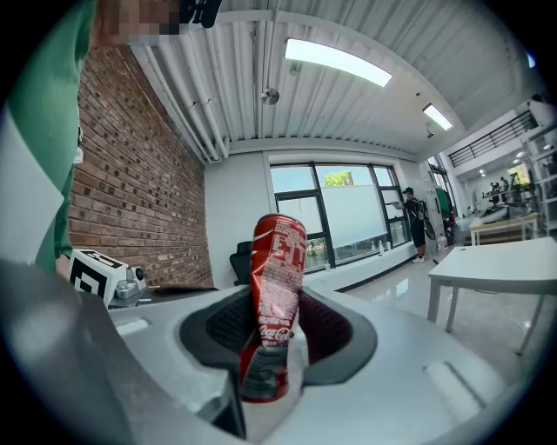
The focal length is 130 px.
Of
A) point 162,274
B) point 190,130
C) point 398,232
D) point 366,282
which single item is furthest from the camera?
point 398,232

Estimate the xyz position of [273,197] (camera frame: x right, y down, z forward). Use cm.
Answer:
(-10.0, -40.5, 203.5)

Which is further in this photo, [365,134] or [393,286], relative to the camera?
[365,134]

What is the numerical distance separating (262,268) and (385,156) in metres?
3.913

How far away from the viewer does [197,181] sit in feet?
5.446

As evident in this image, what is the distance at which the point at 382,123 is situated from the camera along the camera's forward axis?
171.8 centimetres

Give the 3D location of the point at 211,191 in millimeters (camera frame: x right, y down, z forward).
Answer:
(-1084, -506, 1918)

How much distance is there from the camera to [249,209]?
195.7 cm

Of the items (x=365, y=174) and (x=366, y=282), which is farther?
(x=365, y=174)

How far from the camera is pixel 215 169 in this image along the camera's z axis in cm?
197.2

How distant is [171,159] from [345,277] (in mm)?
2868

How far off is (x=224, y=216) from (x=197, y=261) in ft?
2.512

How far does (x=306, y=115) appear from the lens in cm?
162.4

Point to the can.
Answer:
[275, 295]

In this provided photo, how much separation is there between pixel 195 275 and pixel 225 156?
1.703 m

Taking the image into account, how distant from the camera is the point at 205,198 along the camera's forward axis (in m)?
1.888

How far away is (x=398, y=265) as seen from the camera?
2.167 meters

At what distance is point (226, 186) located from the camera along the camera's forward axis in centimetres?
196.1
